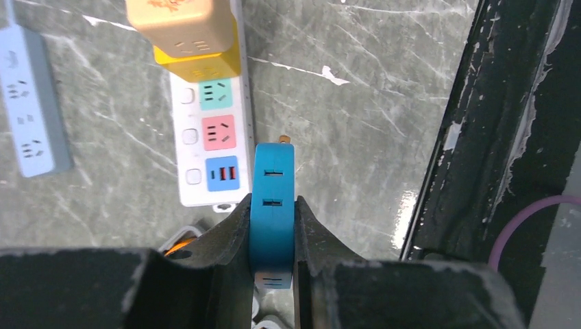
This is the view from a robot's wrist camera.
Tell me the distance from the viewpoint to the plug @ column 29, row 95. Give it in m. 0.335 m.
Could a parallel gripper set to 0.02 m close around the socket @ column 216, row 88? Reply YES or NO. NO.
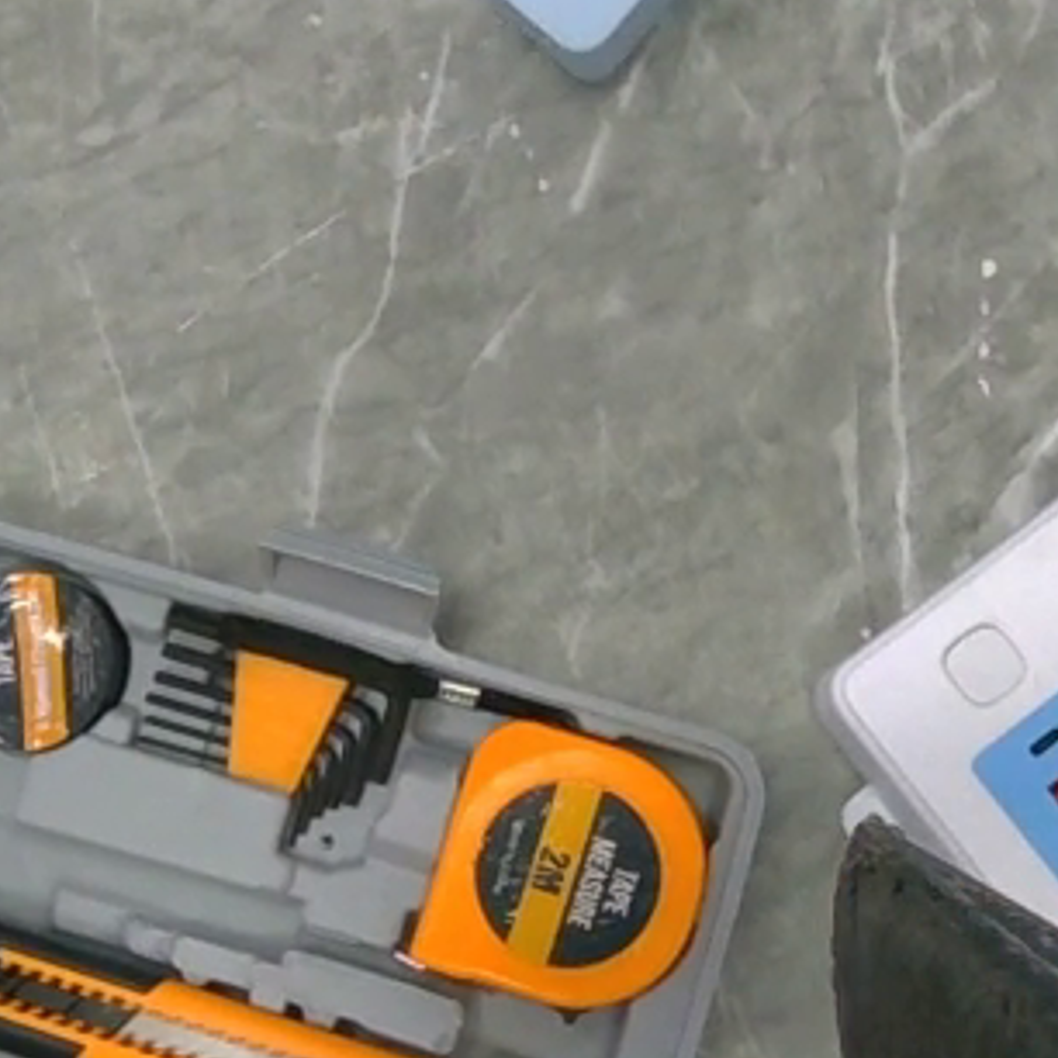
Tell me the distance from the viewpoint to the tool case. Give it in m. 0.352 m.
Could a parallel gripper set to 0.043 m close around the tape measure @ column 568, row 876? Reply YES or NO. NO.
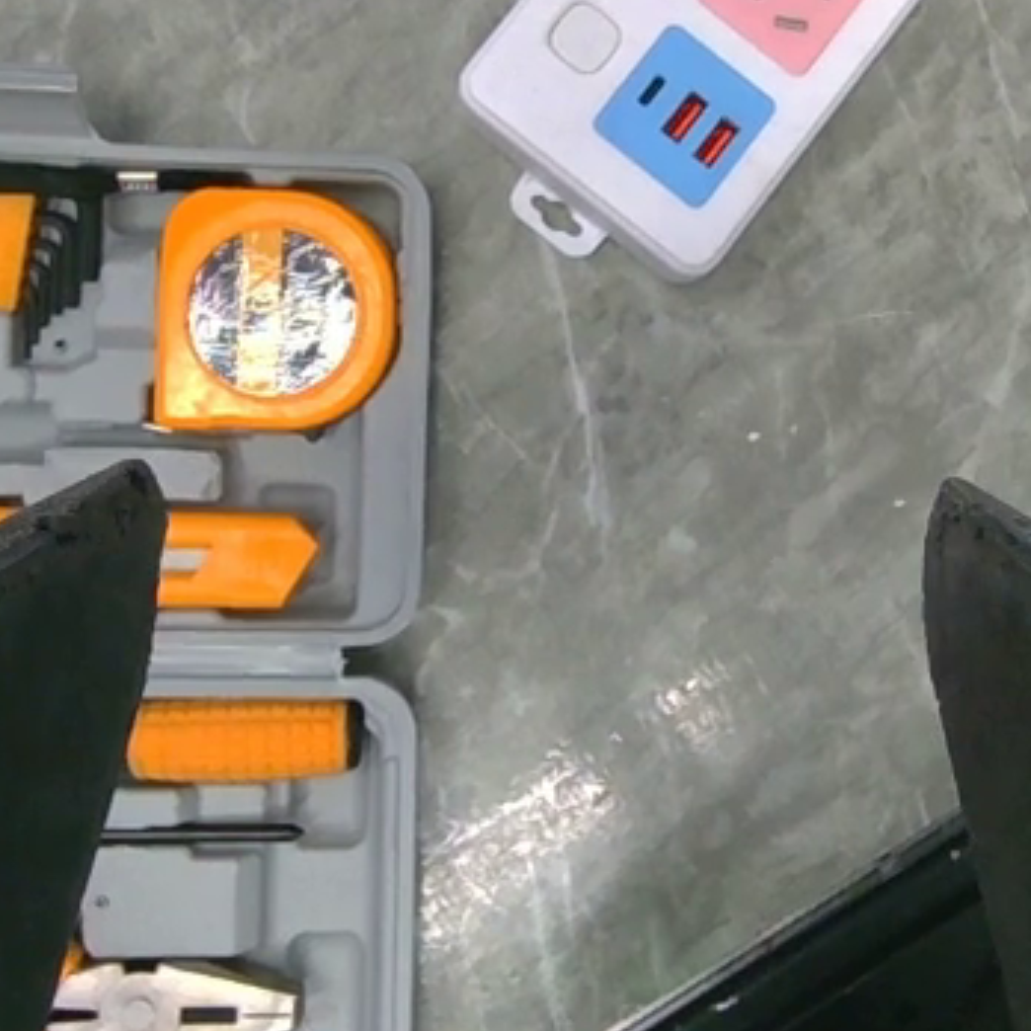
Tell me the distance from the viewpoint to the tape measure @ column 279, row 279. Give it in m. 0.310 m.
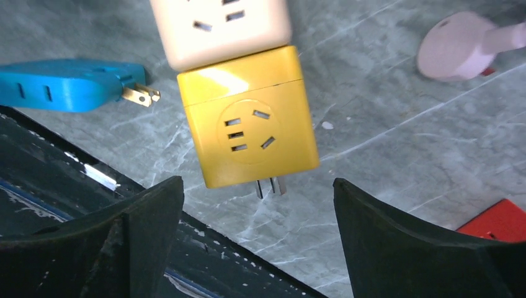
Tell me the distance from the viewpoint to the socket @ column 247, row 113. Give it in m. 0.126 m.
